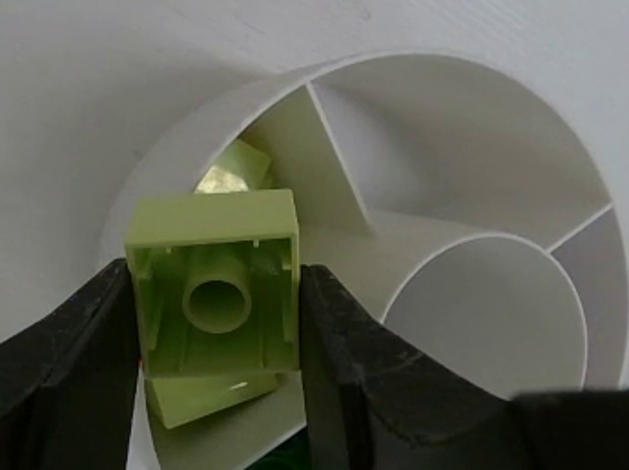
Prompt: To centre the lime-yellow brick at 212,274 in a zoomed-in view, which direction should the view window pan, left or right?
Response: left

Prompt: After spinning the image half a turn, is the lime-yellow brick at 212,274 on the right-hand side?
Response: yes

